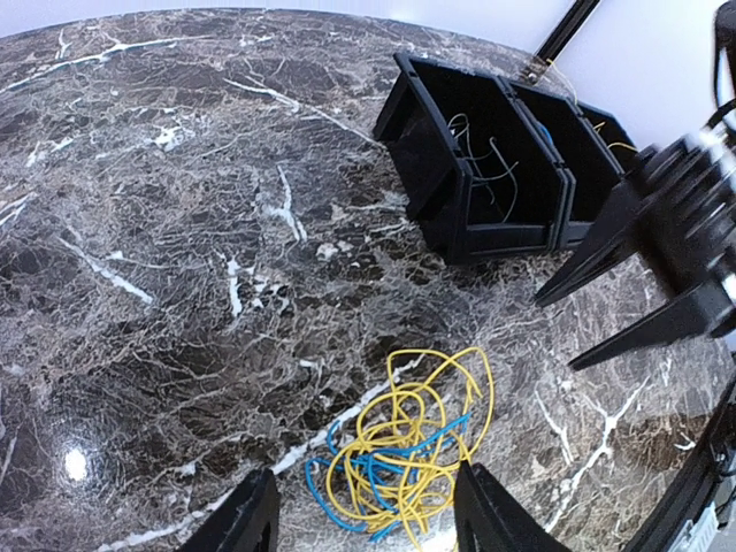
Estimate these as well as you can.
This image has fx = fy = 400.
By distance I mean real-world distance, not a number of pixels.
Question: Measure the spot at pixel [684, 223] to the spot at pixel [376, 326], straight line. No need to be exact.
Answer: roughly 19cm

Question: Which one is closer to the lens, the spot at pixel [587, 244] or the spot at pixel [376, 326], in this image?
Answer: the spot at pixel [587, 244]

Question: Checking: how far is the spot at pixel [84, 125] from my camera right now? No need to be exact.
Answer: roughly 26cm

